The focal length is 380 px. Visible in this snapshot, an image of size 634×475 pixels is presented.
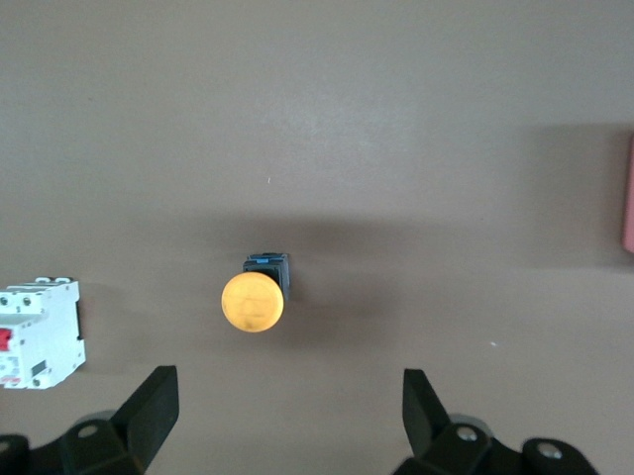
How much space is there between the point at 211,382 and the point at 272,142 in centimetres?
21.0

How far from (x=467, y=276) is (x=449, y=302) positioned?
26 millimetres

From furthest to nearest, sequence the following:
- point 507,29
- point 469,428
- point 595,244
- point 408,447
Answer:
point 408,447 > point 595,244 > point 507,29 > point 469,428

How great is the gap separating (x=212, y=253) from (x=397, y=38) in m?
0.220

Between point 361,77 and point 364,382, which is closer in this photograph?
point 361,77

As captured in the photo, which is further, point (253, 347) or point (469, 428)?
point (253, 347)

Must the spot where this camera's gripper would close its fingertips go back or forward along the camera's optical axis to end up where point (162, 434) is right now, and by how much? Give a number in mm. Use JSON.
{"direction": "back", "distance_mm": 29}

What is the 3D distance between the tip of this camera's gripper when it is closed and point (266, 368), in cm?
17.4

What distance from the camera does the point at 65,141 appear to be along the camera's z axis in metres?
0.303

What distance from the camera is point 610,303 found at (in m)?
0.310

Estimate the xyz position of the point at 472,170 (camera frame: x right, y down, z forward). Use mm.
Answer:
(119, -53, 298)

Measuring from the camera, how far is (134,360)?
0.329 m

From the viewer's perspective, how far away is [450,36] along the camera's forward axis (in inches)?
11.18

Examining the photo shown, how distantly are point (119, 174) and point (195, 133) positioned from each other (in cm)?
7.1

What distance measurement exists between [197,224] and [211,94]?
10.2 centimetres

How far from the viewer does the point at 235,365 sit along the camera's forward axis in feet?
1.074

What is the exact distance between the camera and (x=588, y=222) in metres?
0.301

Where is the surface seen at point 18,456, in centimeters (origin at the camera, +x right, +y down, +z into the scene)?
(-7.5, 5.4, 9.5)

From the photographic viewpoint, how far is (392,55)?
11.30 inches

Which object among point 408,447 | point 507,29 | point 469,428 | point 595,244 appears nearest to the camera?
point 469,428

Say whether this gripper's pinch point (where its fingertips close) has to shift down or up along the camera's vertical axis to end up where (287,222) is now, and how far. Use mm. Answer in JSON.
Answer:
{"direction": "up", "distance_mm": 73}

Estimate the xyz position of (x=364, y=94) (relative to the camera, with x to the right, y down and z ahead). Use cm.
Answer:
(3.4, -11.0, 29.2)

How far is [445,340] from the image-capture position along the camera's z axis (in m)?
0.319

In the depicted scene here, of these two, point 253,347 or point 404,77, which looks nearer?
point 404,77

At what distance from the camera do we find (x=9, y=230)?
31.4 cm

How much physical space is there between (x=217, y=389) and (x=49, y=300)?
5.90 inches

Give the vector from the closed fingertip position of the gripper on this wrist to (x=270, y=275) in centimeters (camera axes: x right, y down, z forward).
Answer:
(-2.4, -3.4, 10.9)
